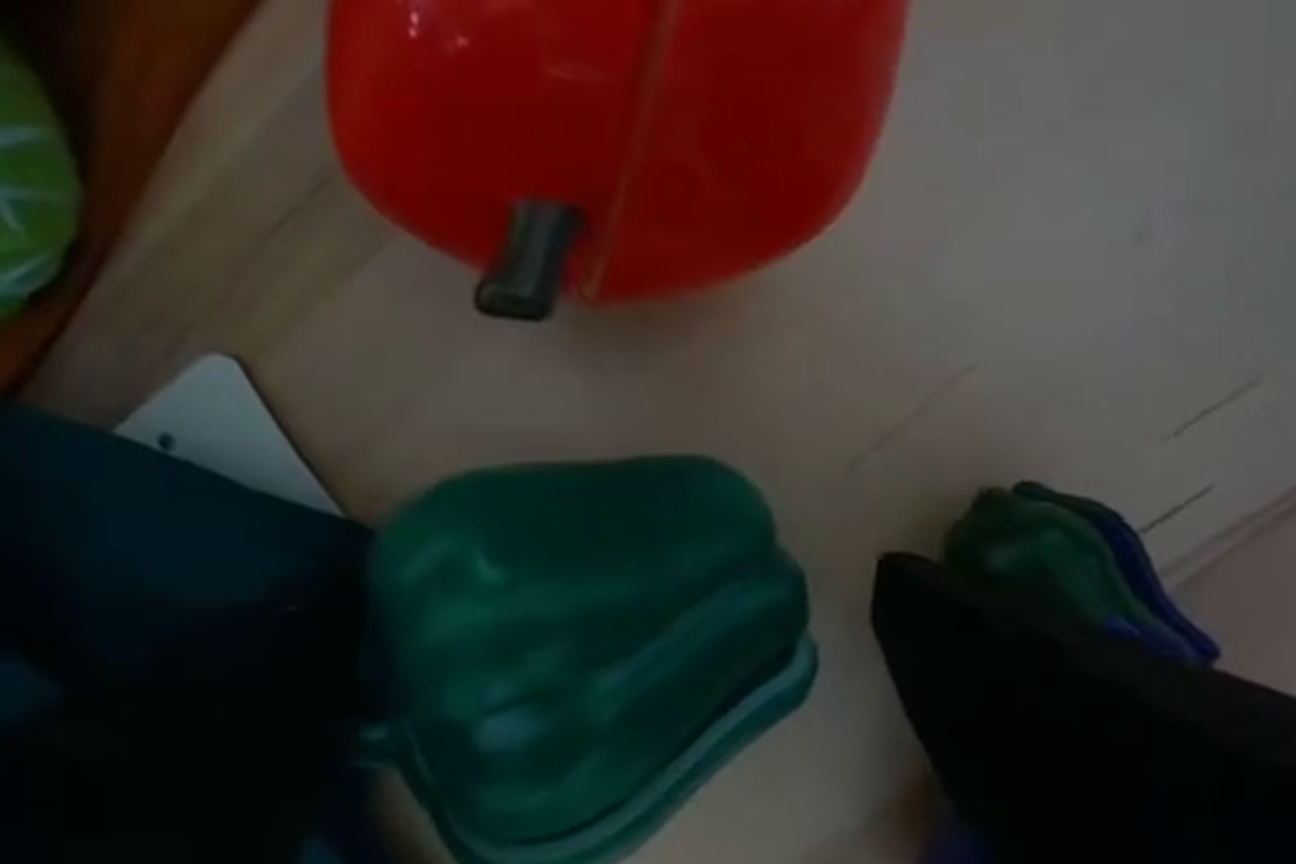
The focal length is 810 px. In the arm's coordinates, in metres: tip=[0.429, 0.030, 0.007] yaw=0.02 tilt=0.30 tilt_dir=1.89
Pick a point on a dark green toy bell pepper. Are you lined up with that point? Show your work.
Dark green toy bell pepper: at (583, 652)
Going straight down, the gripper lands at: (625, 597)
Offset right in the image ~ -0.004 m
Offset up in the image ~ 0.001 m
Image right, in the arm's axes = (cos(yaw), sin(yaw)) = (cos(0.02), sin(0.02)) = (1.000, 0.020)
Image up, in the arm's axes = (-sin(yaw), cos(yaw)) = (-0.020, 1.000)
Move = offset right * image right + offset up * image up = -0.004 * (1.000, 0.020) + 0.001 * (-0.020, 1.000) = (-0.004, 0.001) m
Target = tip + move = (0.429, 0.030) + (-0.004, 0.001) = (0.425, 0.031) m
Length of the move = sqrt((-0.004)**2 + 0.001**2) = 0.004 m
Lined up (within 0.02 m)? 0.004 < 0.02, so yes
